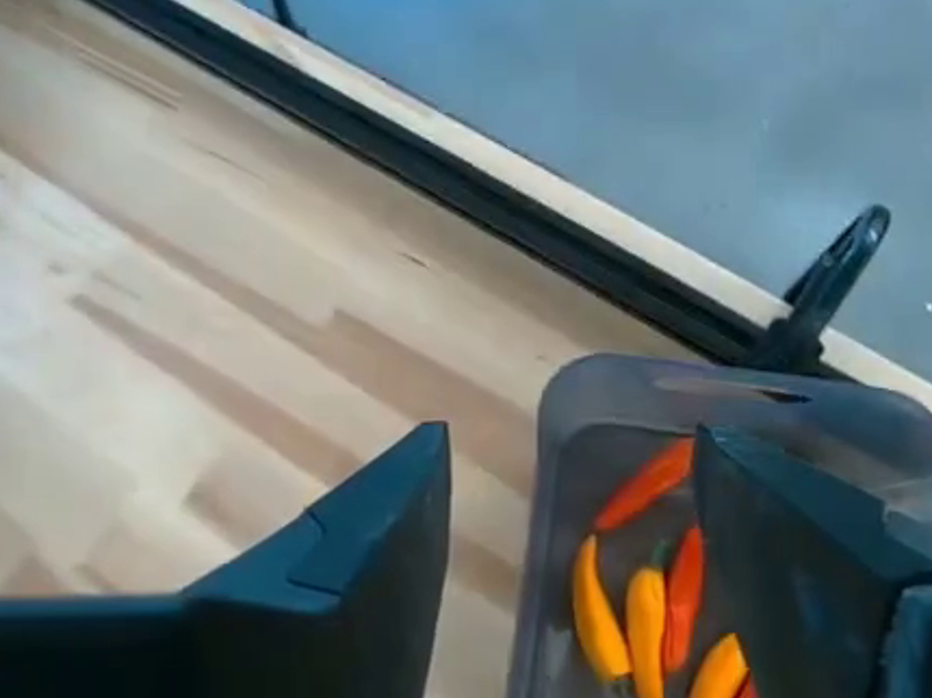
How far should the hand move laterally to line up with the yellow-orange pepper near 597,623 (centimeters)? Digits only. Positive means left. -1.9
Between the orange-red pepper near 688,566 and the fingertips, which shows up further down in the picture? The orange-red pepper near 688,566
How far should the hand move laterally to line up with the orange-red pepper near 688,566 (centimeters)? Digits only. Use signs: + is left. -5.7
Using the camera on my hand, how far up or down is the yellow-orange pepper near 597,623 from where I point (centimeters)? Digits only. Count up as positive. -15.2
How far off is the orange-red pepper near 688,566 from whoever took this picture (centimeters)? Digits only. 28.7
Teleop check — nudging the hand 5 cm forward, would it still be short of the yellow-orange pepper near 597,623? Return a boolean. True
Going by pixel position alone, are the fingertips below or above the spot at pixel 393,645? Above
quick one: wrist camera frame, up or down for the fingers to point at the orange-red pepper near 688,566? down
